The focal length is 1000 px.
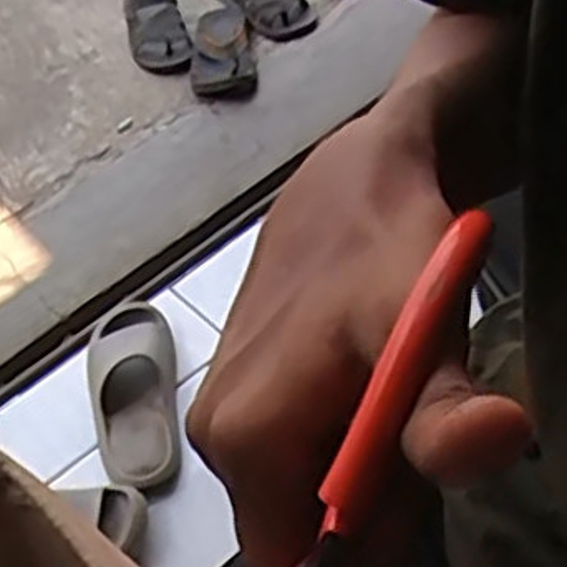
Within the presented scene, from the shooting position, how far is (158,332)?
4.065 ft

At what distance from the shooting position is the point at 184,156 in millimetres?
1532

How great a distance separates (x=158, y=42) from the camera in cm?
170.9

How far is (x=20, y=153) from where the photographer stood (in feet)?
5.264

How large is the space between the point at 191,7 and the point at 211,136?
0.347 metres

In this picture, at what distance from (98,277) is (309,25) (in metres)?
0.622

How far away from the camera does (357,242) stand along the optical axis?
0.842 feet

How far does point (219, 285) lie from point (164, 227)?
0.511 feet

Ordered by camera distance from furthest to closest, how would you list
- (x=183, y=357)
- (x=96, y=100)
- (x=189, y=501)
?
(x=96, y=100)
(x=183, y=357)
(x=189, y=501)

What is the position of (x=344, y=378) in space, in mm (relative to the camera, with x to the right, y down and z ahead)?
(14, 23, 239)

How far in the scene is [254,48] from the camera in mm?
1674

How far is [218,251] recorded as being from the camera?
1.377 m

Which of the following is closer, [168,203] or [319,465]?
[319,465]

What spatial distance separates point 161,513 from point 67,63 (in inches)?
37.51

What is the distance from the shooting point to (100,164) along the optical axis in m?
1.557

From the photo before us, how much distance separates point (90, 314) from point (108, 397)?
0.185 metres

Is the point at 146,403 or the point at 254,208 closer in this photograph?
the point at 146,403

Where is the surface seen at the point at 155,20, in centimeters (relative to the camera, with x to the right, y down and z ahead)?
(-22.2, -45.6, 172.0)

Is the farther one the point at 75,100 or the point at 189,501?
the point at 75,100

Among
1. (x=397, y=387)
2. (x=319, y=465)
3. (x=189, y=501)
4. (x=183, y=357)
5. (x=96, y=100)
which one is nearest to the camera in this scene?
(x=397, y=387)

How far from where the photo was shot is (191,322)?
1311 millimetres

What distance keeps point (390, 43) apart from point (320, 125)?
0.672 ft

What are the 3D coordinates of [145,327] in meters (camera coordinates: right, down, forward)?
(-0.174, 0.055, 1.250)
